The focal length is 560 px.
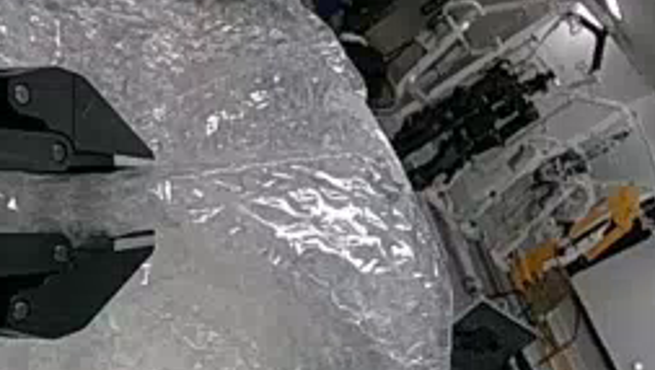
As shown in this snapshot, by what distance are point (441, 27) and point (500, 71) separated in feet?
2.919

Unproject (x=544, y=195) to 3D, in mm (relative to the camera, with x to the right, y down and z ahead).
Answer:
(1838, 88, 4602)

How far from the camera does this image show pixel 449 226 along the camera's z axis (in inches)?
186.39

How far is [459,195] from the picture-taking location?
5.295 m

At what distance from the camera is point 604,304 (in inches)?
301.50

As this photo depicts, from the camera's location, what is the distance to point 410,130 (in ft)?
10.325

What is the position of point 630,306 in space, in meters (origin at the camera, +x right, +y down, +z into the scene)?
(4.230, 1.703, 7.440)

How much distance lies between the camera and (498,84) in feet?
9.994

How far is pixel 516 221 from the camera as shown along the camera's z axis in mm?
5122

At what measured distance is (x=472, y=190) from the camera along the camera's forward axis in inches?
205.94

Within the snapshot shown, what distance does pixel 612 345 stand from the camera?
7.518m

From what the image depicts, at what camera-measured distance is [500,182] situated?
16.384 feet

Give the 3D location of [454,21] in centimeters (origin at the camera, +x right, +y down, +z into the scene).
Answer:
(85.3, -109.2, 372.6)
